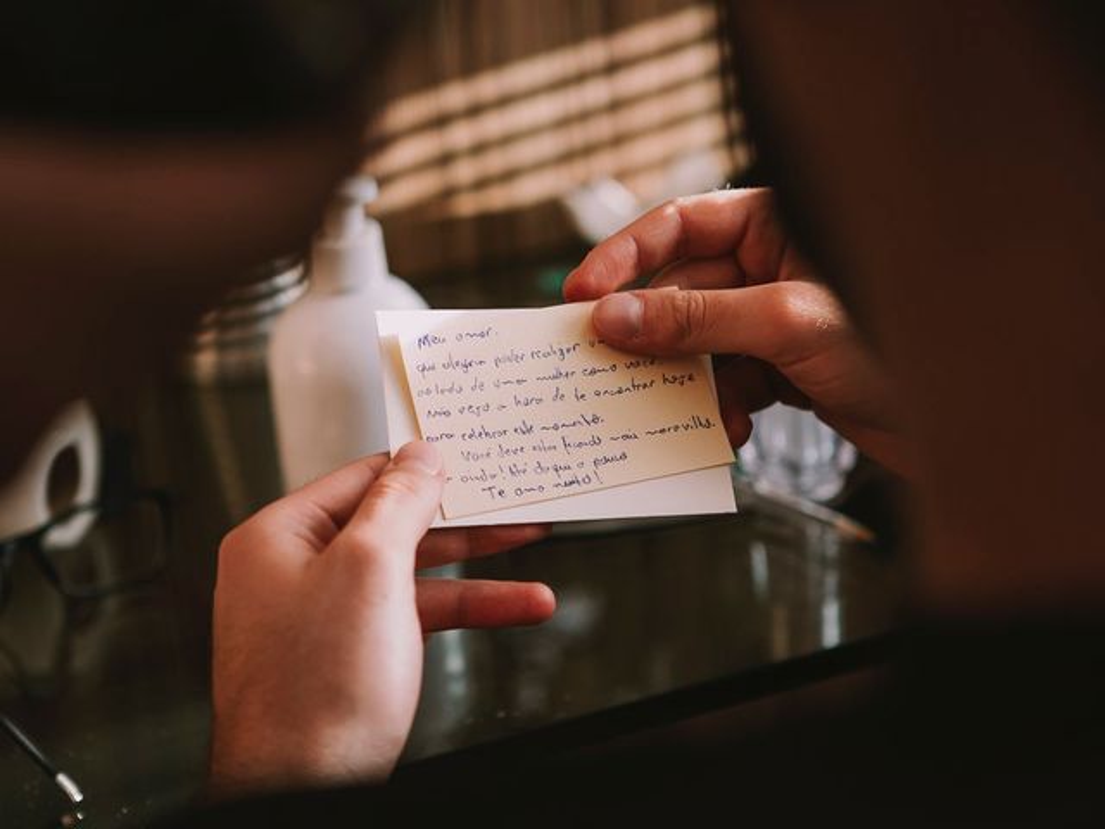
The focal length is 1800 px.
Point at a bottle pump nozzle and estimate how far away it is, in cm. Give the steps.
Location: (349, 240)
Endpoints: (342, 289), (358, 177)
Size in pixels = √((358 − 342)² + (289 − 177)²) = 113 px
Physical size ≈ 5.8 cm
Depth = focal length × physical size / size in pixels = 1800 × 5.8 / 113 = 92.4 cm
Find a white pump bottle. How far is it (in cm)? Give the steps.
Location: (334, 346)
Endpoints: (313, 477), (361, 177)
Size in pixels = √((361 − 313)² + (477 − 177)²) = 304 px
Physical size ≈ 15.6 cm
Depth = focal length × physical size / size in pixels = 1800 × 15.6 / 304 = 92.4 cm
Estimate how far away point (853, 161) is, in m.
0.556
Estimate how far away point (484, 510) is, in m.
0.852
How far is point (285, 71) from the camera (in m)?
0.494
